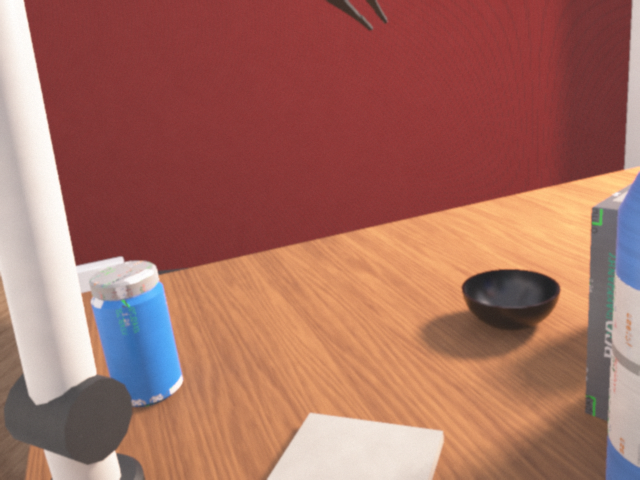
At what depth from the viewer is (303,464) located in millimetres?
445

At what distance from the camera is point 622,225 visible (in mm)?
339

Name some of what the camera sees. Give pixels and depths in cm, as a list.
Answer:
- bowl [511, 295]: 65.5 cm

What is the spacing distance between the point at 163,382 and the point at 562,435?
1.082ft

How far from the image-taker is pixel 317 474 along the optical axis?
43.4 cm

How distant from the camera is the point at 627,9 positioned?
9.628ft

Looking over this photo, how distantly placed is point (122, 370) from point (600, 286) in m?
0.39

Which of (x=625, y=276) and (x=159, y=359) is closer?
(x=625, y=276)

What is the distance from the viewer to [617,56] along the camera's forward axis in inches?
118.33

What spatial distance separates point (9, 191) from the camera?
0.34m

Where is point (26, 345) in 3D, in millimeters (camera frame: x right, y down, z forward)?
(-171, 61, 364)

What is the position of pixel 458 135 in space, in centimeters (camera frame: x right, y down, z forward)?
(70.0, -52.8, 315.8)

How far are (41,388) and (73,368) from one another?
0.070 ft

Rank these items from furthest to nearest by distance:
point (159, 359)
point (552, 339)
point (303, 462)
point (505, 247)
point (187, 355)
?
point (505, 247) → point (187, 355) → point (552, 339) → point (159, 359) → point (303, 462)

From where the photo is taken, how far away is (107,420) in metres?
0.39

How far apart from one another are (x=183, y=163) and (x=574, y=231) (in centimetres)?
266.1

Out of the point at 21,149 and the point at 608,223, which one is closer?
the point at 21,149

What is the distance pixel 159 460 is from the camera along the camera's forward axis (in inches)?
19.01
